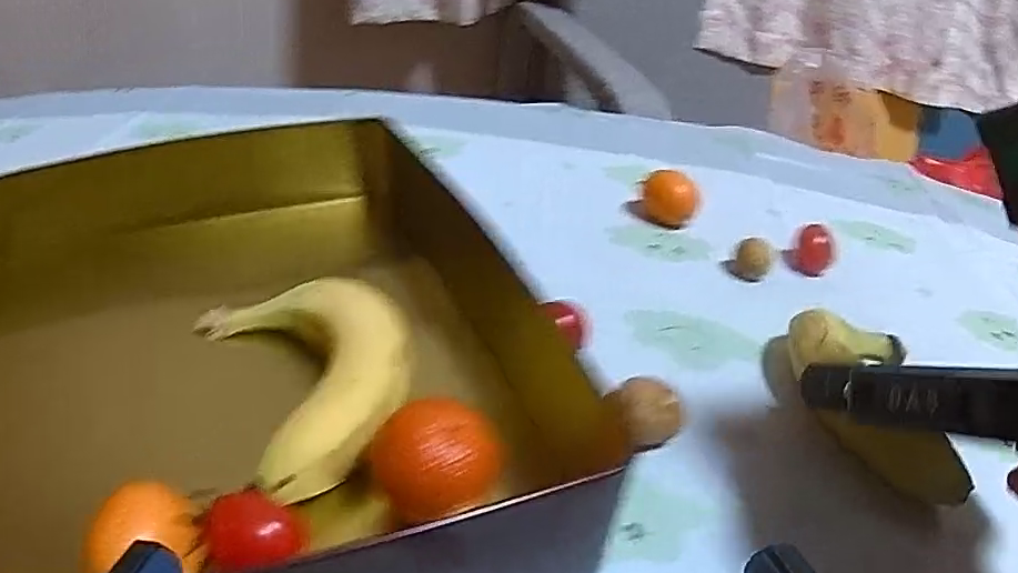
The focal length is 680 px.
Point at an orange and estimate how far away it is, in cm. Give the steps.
Position in the image: (439, 452)
Edge pixels: (378, 484), (493, 427)
Apparent span = √((493 − 378)² + (484 − 427)²) = 128 px
Real span ≈ 3.9 cm
Depth = focal length × real span / apparent span = 680 × 3.9 / 128 = 20.7 cm
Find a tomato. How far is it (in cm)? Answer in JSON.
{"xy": [253, 532], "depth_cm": 18.5}
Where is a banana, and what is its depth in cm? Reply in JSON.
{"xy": [345, 321], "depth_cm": 26.3}
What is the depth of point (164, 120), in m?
0.52
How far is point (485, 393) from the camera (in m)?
0.27
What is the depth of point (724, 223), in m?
0.42
